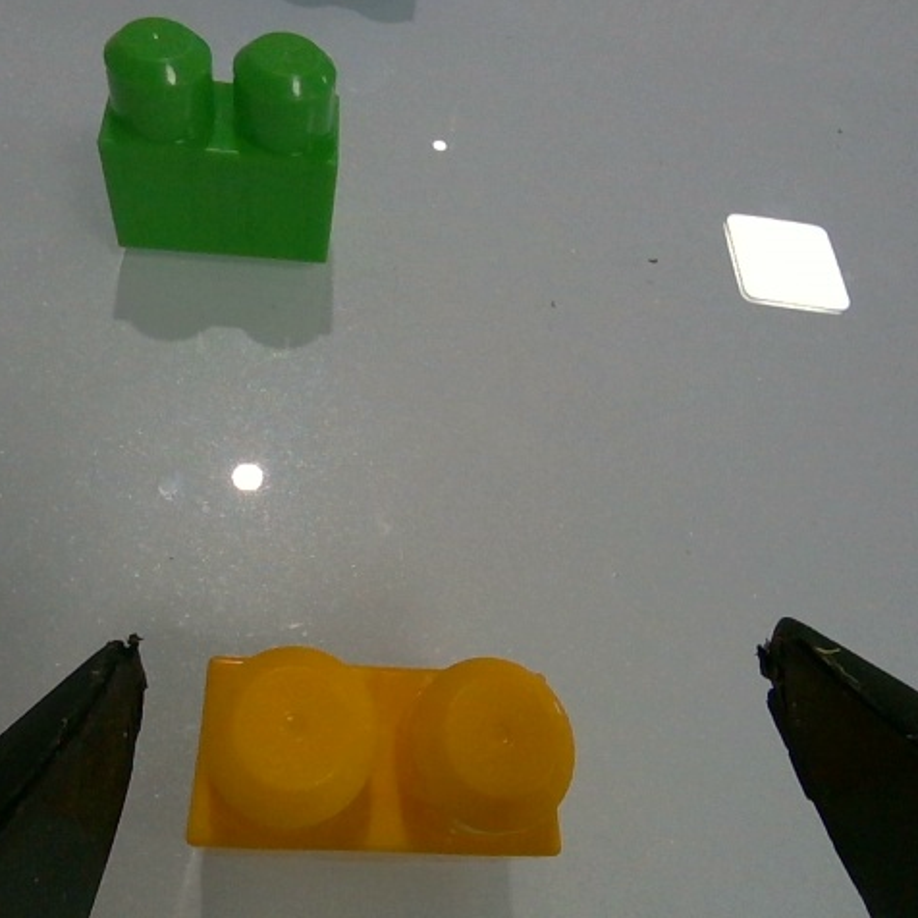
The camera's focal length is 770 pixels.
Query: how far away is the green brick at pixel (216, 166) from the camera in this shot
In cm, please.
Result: The green brick at pixel (216, 166) sits about 20.6cm away.
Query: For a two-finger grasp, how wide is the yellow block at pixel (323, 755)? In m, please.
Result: About 0.028m across.
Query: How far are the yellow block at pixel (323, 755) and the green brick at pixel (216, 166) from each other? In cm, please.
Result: That's roughly 15.7cm.
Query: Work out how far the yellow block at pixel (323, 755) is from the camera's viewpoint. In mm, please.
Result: That's 114mm.
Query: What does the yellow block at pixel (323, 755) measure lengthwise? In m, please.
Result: 0.057m.
